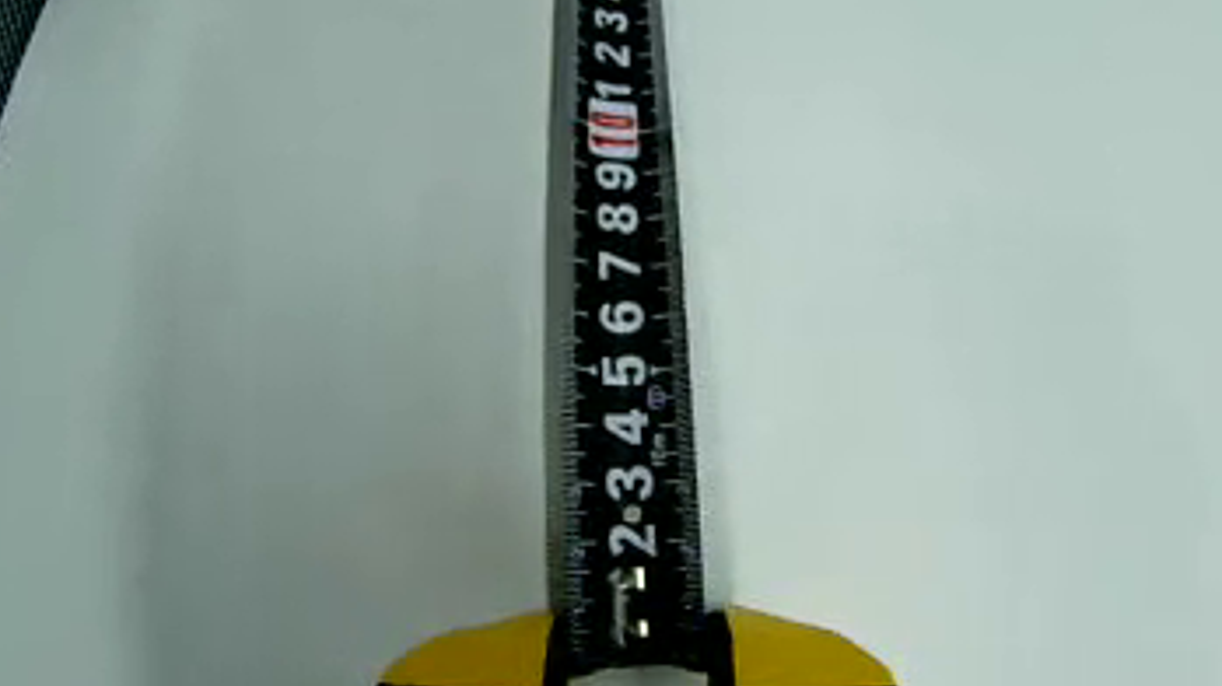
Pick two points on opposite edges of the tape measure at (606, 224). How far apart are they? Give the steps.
Physical size ~ 2.2 cm
Opposite edges: (553, 226), (672, 223)
Size in pixels = sqrt((672 - 553)**2 + (226 - 223)**2) = 119 px
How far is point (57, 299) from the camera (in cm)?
14.9
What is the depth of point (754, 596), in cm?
12.6
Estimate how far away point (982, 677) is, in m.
0.117
